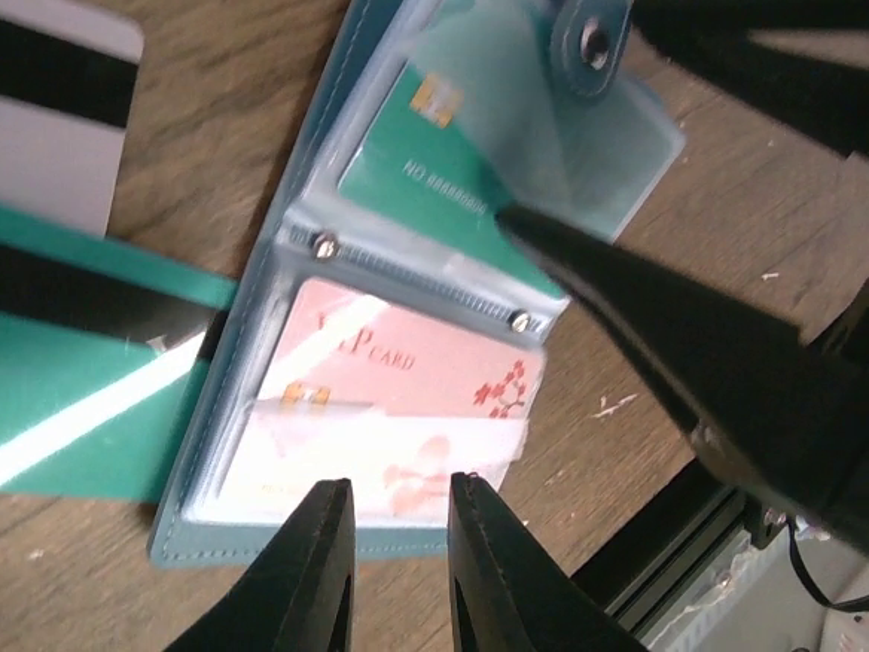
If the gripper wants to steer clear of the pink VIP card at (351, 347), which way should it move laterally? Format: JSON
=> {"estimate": "right"}
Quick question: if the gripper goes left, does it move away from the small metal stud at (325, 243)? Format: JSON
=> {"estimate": false}
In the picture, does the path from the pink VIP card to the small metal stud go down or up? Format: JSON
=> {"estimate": "up"}
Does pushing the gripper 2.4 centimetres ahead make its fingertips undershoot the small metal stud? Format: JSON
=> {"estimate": true}
